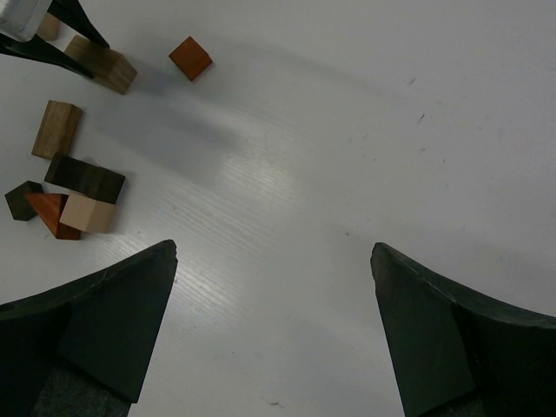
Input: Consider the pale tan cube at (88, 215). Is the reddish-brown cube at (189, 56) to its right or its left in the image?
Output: right
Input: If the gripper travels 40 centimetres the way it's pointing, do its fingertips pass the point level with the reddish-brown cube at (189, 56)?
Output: yes
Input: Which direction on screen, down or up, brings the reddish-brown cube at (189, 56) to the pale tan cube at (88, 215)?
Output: down
